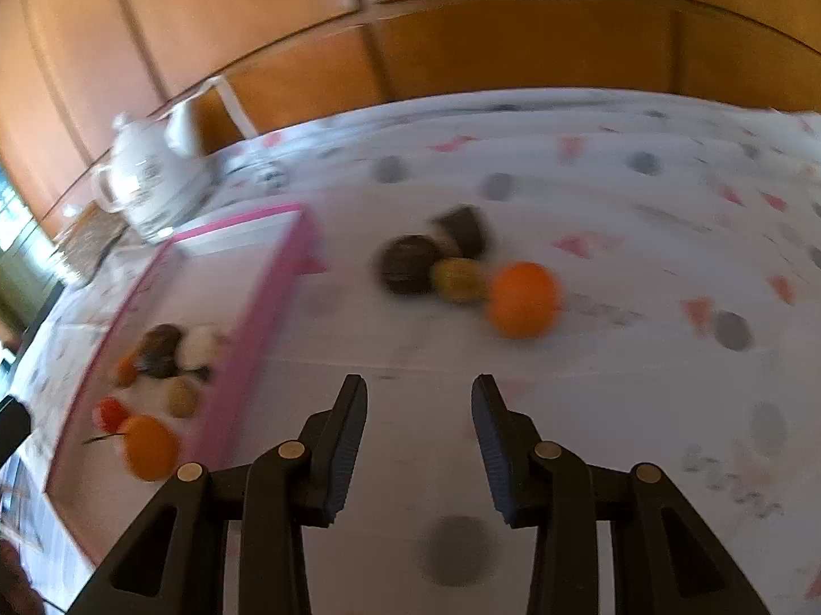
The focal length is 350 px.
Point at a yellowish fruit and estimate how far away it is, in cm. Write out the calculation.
Position in the image: (459, 279)
Edges: (459, 258), (459, 304)
Apparent size = 304 - 258 = 46 px
Real size: about 2.5 cm
Depth = focal length * real size / apparent size = 350 * 2.5 / 46 = 19.0 cm
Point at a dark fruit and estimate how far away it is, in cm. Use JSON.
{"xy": [405, 264], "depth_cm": 20.0}
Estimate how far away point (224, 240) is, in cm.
28.7
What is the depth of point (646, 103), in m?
0.305
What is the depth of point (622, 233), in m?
0.206
